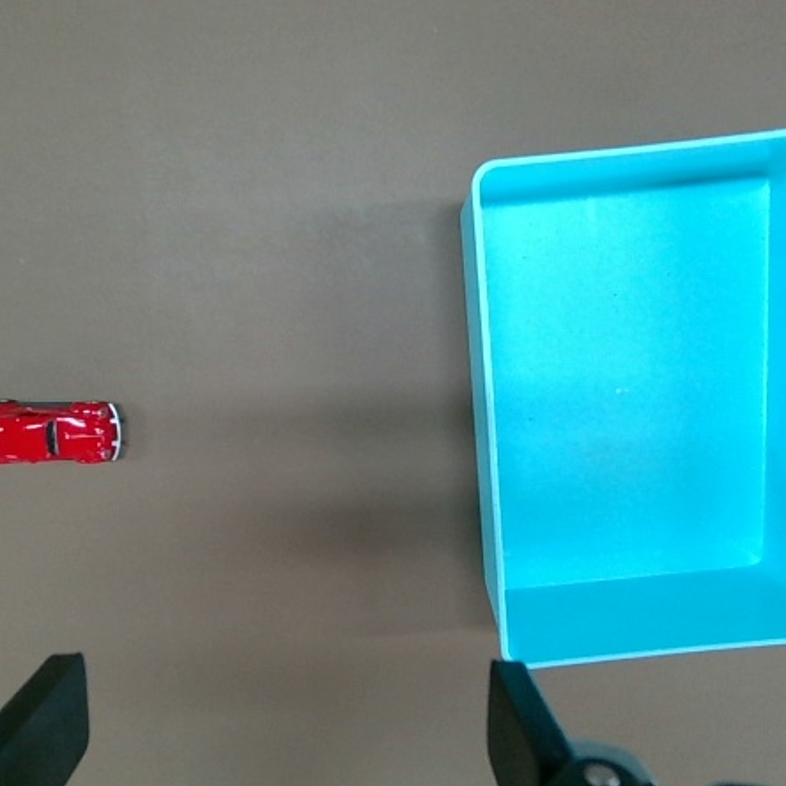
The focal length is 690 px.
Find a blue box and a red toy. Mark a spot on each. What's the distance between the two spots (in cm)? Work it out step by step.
Blue box: pixel (636, 631), depth ≈ 46.6 cm
Red toy: pixel (45, 434), depth ≈ 48.4 cm
Difference in the image plane ≈ 43.3 cm
Depth difference = 48.4 - 46.6 = 1.8 cm
Distance = sqrt(difference in the image plane^2 + depth difference^2) = sqrt(43.3^2 + 1.8^2) = 43.3 cm
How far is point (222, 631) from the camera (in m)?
0.55
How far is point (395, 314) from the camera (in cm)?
50.4
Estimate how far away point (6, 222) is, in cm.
49.4
